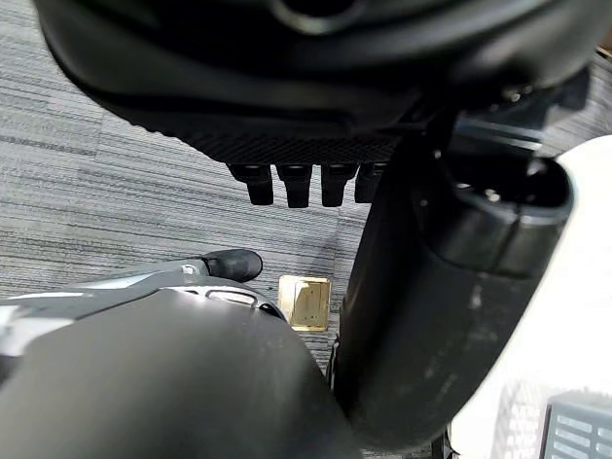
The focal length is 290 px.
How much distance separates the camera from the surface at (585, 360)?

Roughly 32.3 cm from the viewpoint.

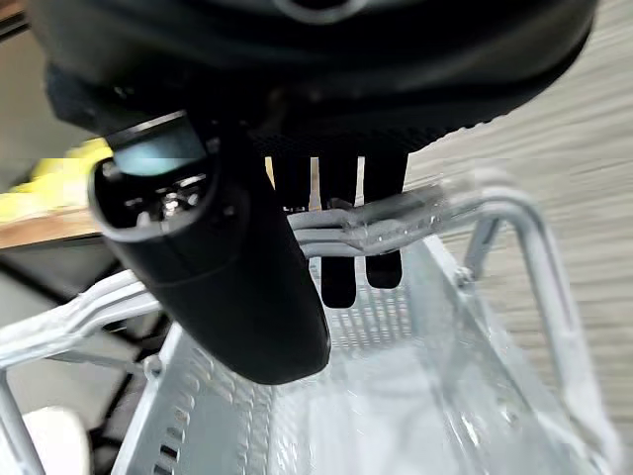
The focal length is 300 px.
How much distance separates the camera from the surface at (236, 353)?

Roughly 7.2 cm from the viewpoint.

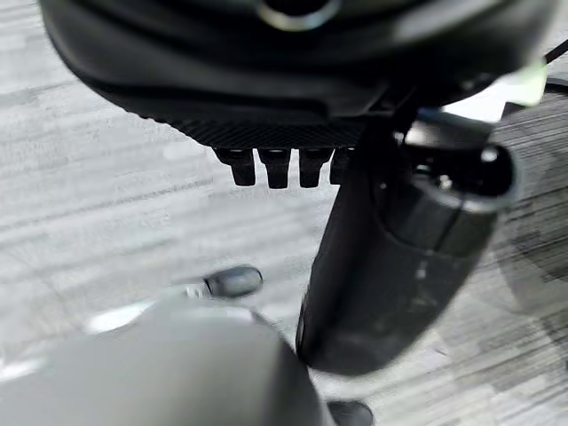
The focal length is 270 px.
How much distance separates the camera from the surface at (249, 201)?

Roughly 61.4 cm from the viewpoint.

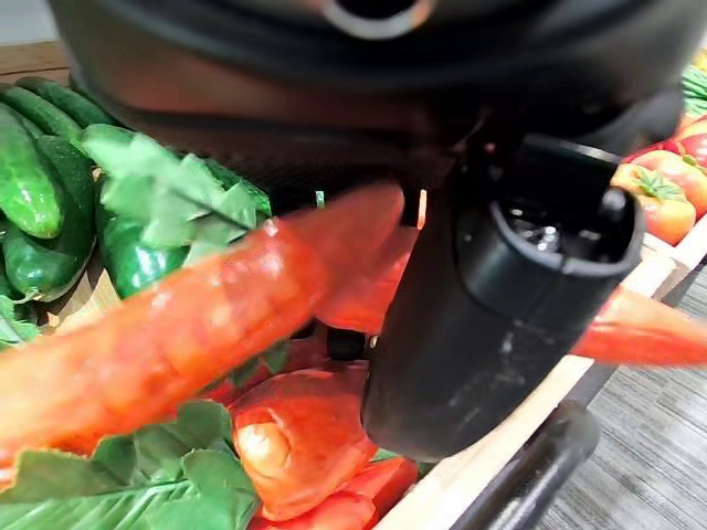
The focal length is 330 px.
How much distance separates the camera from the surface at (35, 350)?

Roughly 8.0 cm from the viewpoint.

